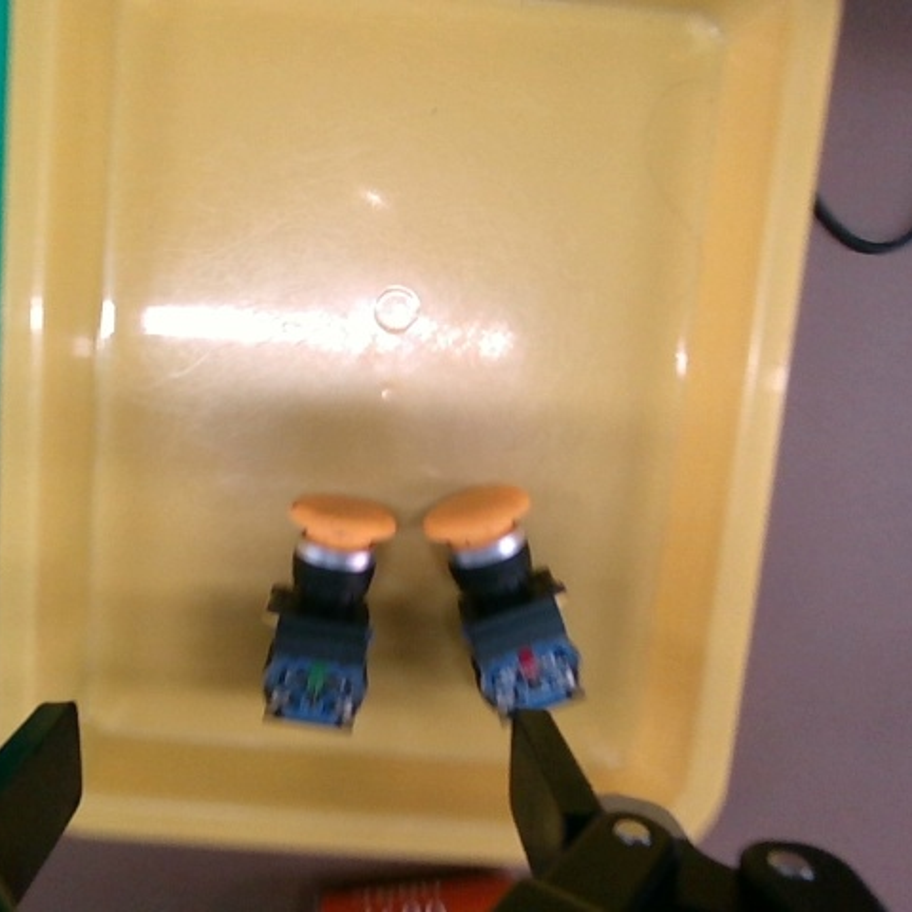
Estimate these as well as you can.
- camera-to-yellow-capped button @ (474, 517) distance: 26 cm
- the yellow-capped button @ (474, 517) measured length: 4 cm
